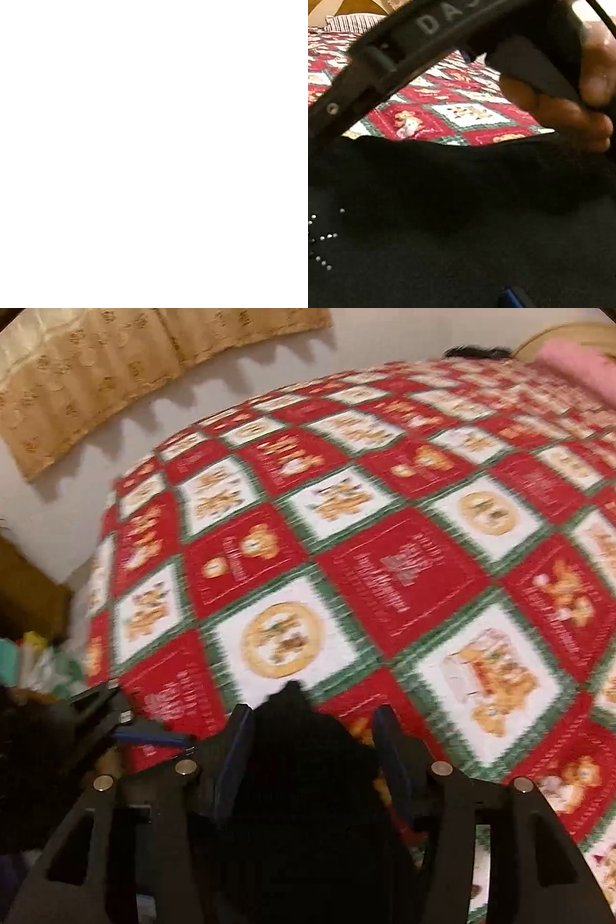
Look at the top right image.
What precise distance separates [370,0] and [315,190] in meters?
1.798

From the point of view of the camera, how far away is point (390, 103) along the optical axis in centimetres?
31.3

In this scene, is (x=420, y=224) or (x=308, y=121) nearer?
(x=308, y=121)

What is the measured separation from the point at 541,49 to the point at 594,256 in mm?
111

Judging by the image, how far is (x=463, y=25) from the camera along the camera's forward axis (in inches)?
3.01

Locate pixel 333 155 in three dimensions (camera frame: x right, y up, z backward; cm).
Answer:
(-7.3, 0.1, -14.3)

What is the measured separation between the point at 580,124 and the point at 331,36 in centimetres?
111.0

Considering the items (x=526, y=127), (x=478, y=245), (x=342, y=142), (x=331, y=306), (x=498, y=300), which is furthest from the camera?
(x=526, y=127)

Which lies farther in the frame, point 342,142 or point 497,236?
point 342,142

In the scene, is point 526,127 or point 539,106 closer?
point 539,106

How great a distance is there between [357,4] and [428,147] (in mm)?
1746

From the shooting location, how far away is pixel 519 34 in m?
0.118

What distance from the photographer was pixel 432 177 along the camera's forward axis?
146mm

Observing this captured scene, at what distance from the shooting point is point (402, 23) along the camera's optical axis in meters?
0.074

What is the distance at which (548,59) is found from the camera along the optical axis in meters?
0.124

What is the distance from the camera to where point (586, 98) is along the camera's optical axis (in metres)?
0.121

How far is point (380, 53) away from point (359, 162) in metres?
0.085

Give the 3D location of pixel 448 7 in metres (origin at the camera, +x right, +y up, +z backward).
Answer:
(-0.001, 0.045, -0.075)

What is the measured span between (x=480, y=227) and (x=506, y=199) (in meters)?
0.028

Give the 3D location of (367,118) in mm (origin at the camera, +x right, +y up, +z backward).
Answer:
(-96, 40, -269)

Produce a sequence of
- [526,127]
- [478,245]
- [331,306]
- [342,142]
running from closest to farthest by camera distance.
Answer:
[331,306] < [478,245] < [342,142] < [526,127]

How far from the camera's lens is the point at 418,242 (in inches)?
4.49

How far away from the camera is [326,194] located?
12.1 cm
